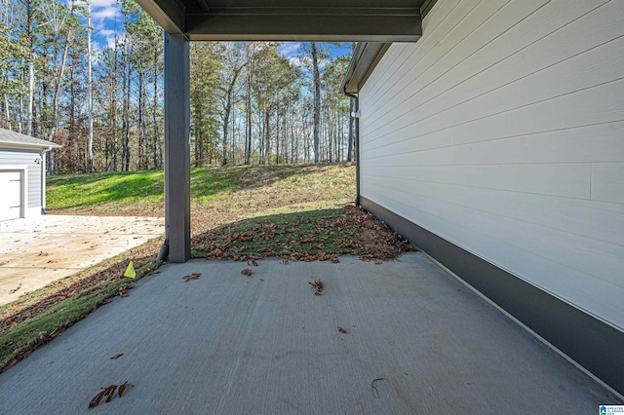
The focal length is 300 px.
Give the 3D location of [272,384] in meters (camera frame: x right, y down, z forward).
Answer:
(-0.21, 0.96, 1.62)

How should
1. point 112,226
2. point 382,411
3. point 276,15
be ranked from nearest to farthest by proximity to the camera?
point 382,411
point 276,15
point 112,226

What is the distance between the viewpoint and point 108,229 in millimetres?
8406

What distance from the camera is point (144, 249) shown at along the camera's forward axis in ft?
19.5

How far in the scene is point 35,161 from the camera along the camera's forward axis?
10859 mm

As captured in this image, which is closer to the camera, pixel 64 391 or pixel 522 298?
pixel 64 391

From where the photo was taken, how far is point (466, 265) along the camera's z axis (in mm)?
2943

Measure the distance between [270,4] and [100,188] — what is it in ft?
47.8

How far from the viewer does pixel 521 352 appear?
6.18ft

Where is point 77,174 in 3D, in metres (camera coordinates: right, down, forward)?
(-13.59, -1.89, 17.39)

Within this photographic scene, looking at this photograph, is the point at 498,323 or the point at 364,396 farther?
the point at 498,323

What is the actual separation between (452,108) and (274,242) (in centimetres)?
308

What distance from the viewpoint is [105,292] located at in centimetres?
290

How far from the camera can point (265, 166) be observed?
16.0 m

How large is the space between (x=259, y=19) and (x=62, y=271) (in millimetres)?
5038

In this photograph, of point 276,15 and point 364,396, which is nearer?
point 364,396

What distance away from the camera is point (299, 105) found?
23.5 meters

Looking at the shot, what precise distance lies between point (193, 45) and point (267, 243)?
705 inches

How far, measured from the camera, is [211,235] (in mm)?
5539

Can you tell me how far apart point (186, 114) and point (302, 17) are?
6.06 ft

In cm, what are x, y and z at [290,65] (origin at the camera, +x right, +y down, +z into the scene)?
(-136, -880, 1861)

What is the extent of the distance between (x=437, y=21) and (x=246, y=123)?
1899 cm

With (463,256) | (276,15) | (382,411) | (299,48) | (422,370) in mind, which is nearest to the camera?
(382,411)
